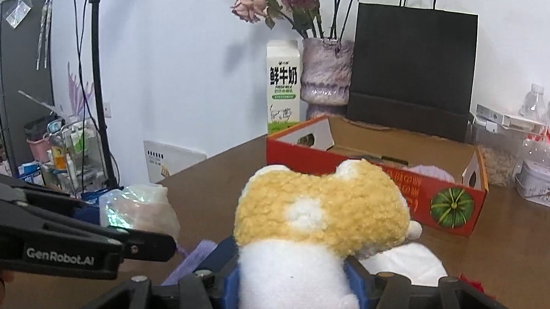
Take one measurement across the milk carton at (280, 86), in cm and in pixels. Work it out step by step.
Physical size ≈ 6.9 cm
Edge pixels: (267, 87), (300, 86)
Size in pixels = √((300 - 267)² + (87 - 86)²) = 33 px
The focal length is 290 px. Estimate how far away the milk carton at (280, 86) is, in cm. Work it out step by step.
Depth = focal length · physical size / size in pixels = 290 · 6.9 / 33 = 60.6 cm
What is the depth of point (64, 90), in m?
1.528
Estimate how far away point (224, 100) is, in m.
0.885
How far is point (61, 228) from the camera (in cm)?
9.2
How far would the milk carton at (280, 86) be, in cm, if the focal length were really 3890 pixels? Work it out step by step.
Depth = focal length · physical size / size in pixels = 3890 · 6.9 / 33 = 813.4 cm
